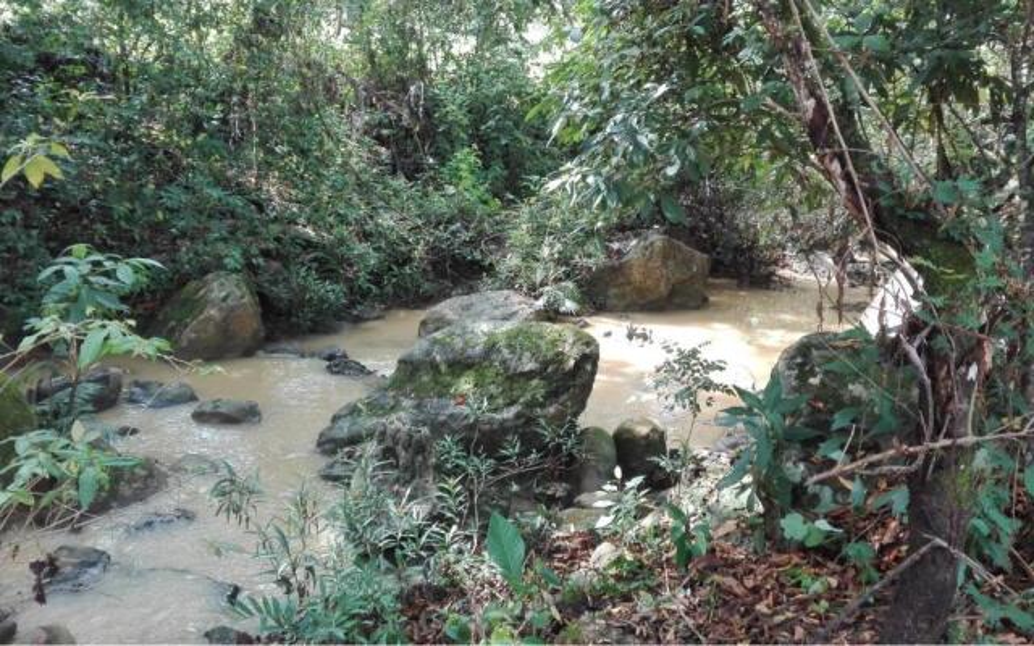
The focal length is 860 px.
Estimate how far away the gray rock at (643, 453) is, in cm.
471.5
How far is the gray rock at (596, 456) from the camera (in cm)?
449.2
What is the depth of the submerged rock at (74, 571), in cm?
374.8
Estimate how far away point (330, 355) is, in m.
7.51
